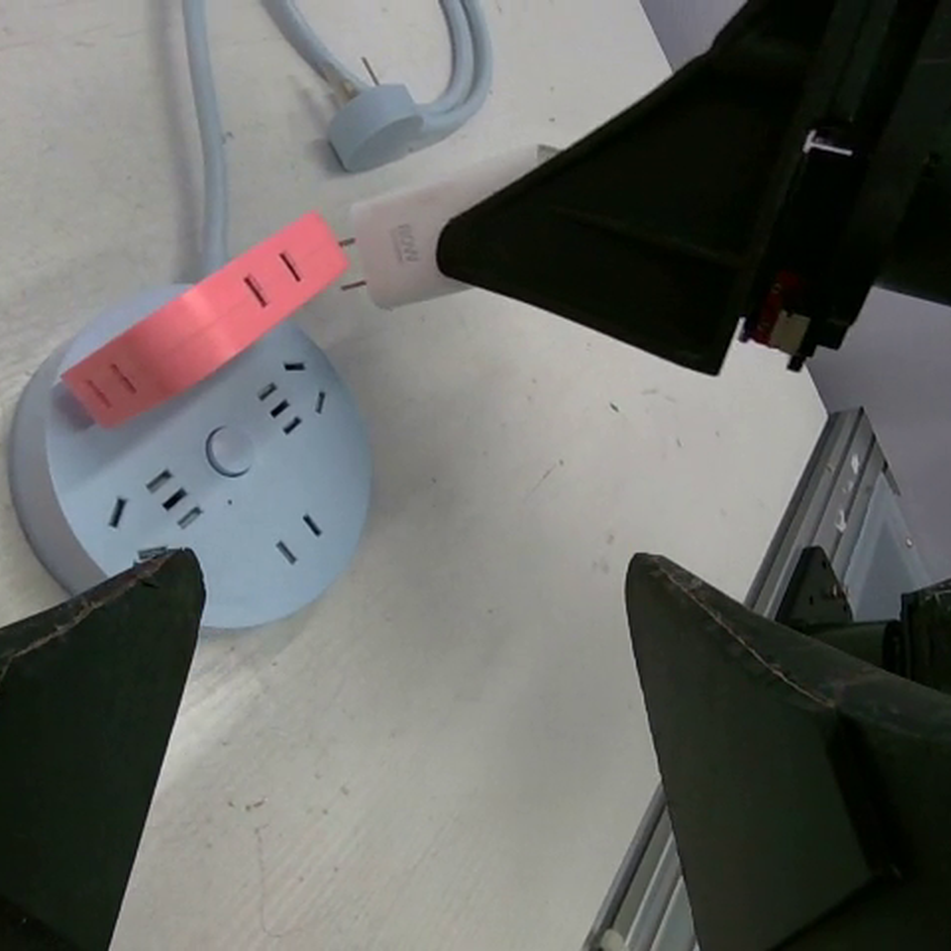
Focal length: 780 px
**If the photo were rotated 180 degrees, would the pink plug block near (165, 355) be to the right or left of the white plug near (399, 226)?**
right

**Which way does the white plug near (399, 226) slide in the picture if it's pulled away from the pink plug block near (165, 355), left or right?**
right

